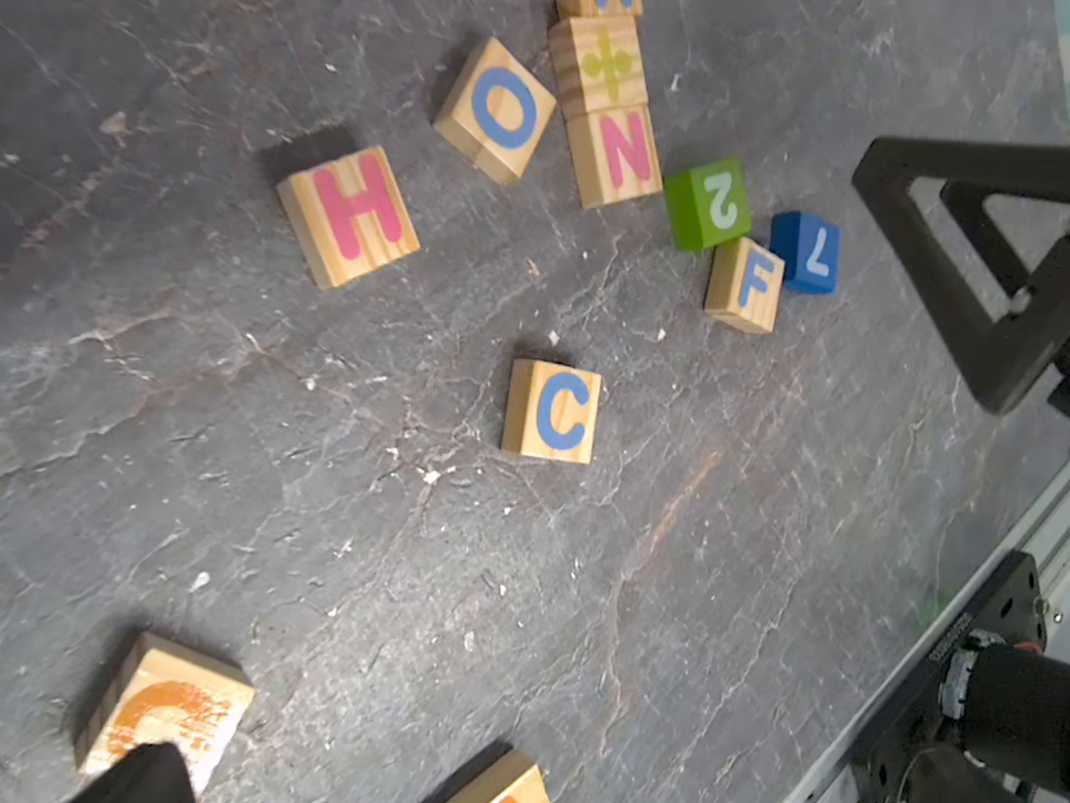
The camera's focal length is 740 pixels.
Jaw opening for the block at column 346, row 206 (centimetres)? Around 3.1 cm
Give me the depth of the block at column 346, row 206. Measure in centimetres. Around 20.8 cm
